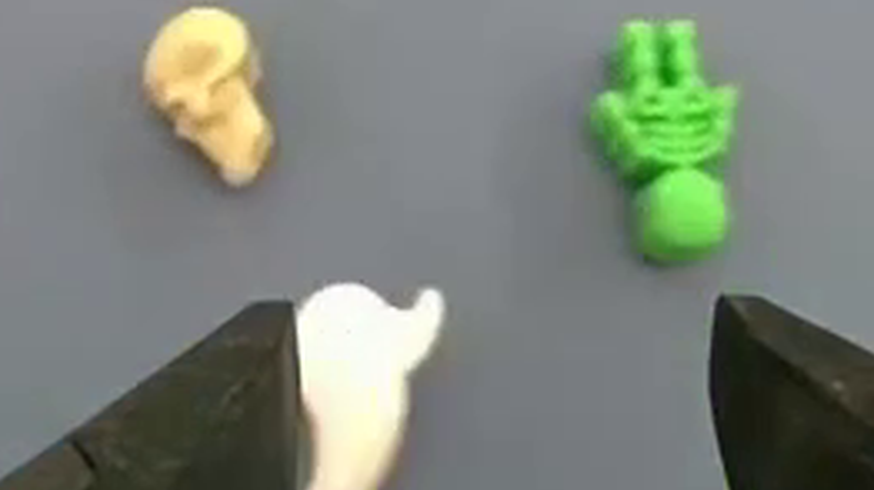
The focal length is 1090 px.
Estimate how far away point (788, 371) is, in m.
0.088
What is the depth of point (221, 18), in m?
0.149
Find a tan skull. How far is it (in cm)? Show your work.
Pixel: (198, 65)
Edges: (166, 22), (269, 153)
Apparent size = √((269 - 166)² + (153 - 22)²) = 167 px
Real size ≈ 2.3 cm
Depth = focal length × real size / apparent size = 1090 × 2.3 / 167 = 15.0 cm
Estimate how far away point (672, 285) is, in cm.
15.8
